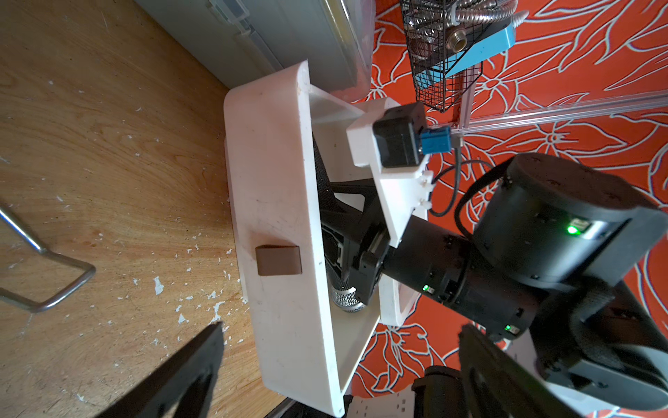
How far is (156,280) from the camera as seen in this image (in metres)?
0.270

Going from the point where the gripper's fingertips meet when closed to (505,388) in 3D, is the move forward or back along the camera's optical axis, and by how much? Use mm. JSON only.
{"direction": "back", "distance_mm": 30}

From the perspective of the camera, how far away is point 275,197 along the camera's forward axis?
179 mm

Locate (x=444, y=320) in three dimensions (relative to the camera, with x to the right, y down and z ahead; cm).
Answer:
(34.1, 35.3, 74.4)

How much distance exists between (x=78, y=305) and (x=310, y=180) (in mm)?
243

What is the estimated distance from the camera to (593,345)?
152mm

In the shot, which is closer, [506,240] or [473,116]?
[506,240]

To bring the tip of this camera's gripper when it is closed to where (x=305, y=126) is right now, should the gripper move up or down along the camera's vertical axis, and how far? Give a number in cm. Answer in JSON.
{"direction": "up", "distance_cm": 10.0}

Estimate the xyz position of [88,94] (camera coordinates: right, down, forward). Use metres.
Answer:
(-0.237, -0.096, 0.223)

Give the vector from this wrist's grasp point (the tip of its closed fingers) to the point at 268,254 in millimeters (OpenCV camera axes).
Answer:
(-53, -13, 84)

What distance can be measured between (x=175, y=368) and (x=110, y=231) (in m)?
0.241

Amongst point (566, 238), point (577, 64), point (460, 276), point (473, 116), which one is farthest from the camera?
point (473, 116)

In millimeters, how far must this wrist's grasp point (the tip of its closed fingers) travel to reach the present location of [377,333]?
828

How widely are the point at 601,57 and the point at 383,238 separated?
0.756 meters

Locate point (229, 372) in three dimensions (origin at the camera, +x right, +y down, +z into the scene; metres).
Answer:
(-0.164, 0.242, 0.356)

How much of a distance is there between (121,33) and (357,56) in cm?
26.5

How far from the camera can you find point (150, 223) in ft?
0.873

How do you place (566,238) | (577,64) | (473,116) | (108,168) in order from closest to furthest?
(566,238) → (108,168) → (577,64) → (473,116)

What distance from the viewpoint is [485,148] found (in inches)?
31.25

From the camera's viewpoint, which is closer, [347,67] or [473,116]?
[347,67]

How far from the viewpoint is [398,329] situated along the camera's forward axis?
2.605 ft

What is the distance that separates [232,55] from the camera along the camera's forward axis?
295 mm

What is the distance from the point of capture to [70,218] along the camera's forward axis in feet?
0.685

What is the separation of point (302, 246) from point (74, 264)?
17.8cm

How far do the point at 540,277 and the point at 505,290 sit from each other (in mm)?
28

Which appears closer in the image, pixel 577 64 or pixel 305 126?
pixel 305 126

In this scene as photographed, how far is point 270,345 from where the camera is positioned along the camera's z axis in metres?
0.205
